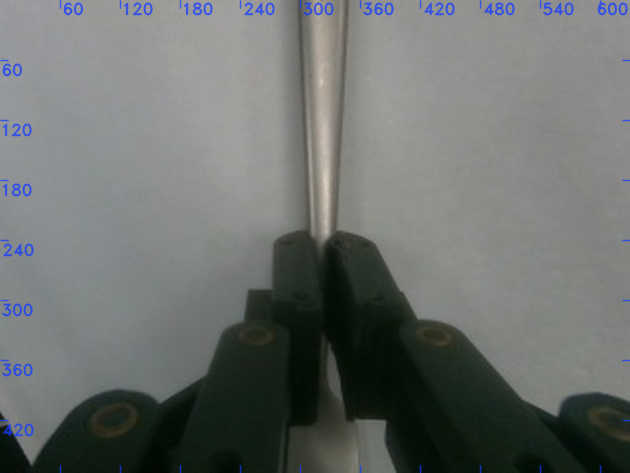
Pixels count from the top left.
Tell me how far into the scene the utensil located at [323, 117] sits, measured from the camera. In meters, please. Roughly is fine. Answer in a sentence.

The utensil located at [323, 117] is at a depth of 0.09 metres.

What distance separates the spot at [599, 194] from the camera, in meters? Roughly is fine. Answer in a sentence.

Relative to the camera, the spot at [599, 194] sits at a depth of 0.12 metres.

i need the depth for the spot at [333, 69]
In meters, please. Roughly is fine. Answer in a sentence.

The z-distance from the camera to the spot at [333, 69] is 0.09 metres.

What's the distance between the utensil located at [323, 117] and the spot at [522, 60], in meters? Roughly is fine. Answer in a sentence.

In the real scene, the utensil located at [323, 117] and the spot at [522, 60] are separated by 0.06 metres, point to point.

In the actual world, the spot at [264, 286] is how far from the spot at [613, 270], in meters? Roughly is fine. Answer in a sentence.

The distance of the spot at [264, 286] from the spot at [613, 270] is about 0.09 metres.

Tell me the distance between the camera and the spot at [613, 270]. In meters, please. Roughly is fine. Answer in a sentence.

By my estimate, the spot at [613, 270] is 0.12 metres from the camera.

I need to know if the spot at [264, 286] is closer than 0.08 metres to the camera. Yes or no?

No.

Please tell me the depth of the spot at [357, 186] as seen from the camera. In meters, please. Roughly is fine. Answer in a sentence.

The camera is separated from the spot at [357, 186] by 0.11 metres.

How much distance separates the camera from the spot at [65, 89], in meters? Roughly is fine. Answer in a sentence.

Along the camera's viewing axis, the spot at [65, 89] is 0.11 metres out.

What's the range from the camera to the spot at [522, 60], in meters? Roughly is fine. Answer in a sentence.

The spot at [522, 60] is at a depth of 0.11 metres.

